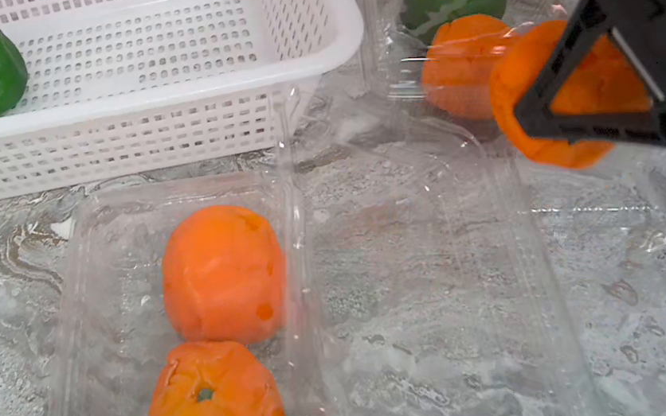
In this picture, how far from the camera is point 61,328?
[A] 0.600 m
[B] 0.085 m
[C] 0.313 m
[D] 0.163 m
C
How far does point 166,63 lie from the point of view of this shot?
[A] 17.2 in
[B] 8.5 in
A
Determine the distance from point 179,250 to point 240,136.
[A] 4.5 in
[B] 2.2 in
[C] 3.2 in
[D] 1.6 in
A
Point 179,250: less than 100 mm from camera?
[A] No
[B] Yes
A
